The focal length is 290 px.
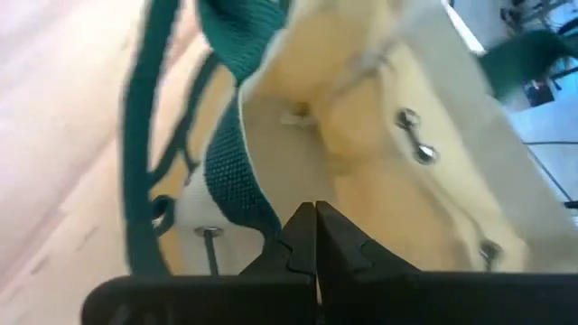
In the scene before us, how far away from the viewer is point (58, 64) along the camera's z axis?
0.560 ft

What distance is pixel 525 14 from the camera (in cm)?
363.4

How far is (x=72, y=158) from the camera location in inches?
6.45

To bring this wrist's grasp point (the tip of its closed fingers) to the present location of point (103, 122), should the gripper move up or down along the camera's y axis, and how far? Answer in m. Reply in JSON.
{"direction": "up", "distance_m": 0.044}

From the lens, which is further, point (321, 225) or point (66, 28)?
point (66, 28)

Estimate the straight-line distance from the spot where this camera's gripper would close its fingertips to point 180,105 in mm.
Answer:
141

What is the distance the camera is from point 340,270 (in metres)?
0.069

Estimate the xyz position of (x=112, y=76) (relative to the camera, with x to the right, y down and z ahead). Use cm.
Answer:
(-11.1, -5.6, 18.6)

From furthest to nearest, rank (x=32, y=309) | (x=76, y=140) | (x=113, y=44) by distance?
1. (x=113, y=44)
2. (x=76, y=140)
3. (x=32, y=309)

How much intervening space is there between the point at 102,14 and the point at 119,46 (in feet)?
0.076

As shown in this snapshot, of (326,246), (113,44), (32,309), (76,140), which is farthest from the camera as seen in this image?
(113,44)

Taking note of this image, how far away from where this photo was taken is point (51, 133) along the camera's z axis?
161 millimetres

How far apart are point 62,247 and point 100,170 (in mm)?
45

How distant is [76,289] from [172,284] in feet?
0.525

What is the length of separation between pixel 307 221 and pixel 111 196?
0.138 meters

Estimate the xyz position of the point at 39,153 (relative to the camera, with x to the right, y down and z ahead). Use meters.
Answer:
(-0.133, -0.006, 0.156)

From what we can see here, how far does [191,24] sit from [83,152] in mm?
124

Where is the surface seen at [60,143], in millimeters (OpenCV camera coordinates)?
(-127, -12, 162)

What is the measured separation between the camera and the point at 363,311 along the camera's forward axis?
0.183 feet

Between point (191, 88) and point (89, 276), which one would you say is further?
point (191, 88)

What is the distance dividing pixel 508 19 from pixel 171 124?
4692mm

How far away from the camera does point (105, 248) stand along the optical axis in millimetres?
163

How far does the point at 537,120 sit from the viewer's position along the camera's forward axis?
3.176 metres

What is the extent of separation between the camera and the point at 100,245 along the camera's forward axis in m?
0.162

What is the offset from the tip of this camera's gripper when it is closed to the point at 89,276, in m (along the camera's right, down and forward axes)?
(-0.116, 0.042, 0.047)

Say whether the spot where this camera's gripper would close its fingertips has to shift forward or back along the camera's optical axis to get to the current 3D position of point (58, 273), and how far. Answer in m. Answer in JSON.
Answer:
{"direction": "forward", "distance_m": 0.040}

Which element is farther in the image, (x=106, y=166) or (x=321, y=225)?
(x=106, y=166)
